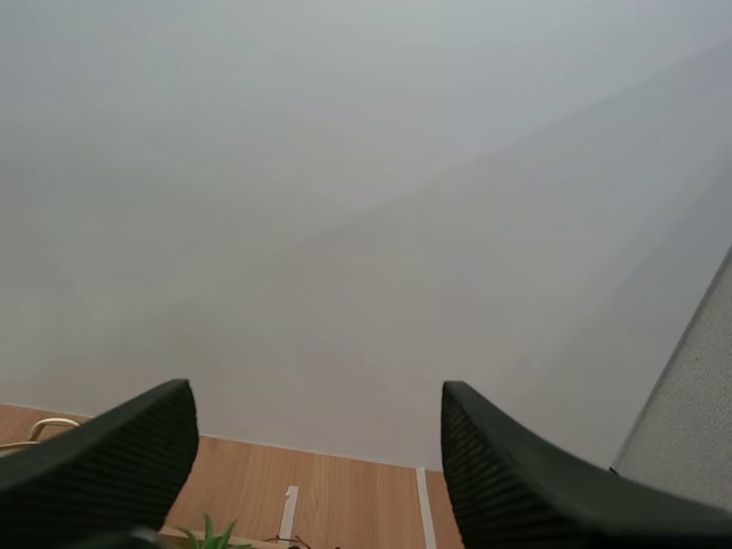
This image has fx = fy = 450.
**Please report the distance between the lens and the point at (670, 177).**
44.6cm

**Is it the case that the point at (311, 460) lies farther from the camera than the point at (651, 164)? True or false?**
true

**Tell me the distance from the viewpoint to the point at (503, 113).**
41.8cm

